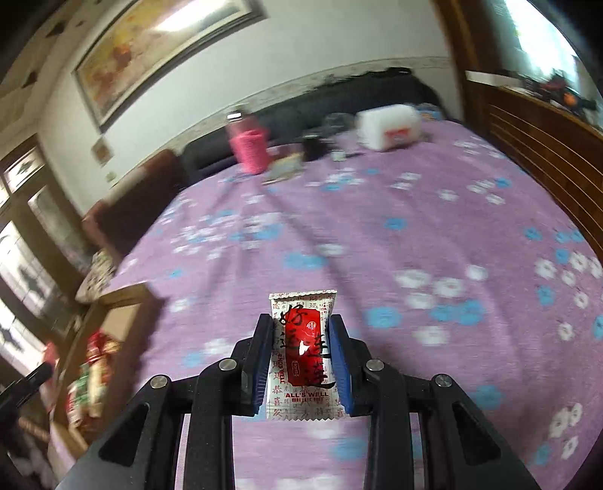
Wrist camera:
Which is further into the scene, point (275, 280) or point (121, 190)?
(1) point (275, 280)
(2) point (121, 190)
(2) point (121, 190)
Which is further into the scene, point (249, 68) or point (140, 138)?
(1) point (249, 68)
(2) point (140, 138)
(2) point (140, 138)
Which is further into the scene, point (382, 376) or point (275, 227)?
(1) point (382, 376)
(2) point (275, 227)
(2) point (275, 227)
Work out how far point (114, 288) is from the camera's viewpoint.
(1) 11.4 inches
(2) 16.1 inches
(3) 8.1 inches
(2) 16.1 inches
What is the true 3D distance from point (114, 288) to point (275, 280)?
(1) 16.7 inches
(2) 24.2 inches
(1) 16.7 inches
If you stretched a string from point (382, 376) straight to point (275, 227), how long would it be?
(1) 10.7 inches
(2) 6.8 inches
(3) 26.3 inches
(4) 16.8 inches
(1) 10.7 inches
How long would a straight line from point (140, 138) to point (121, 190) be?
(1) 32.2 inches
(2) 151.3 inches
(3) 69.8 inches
(1) 32.2 inches
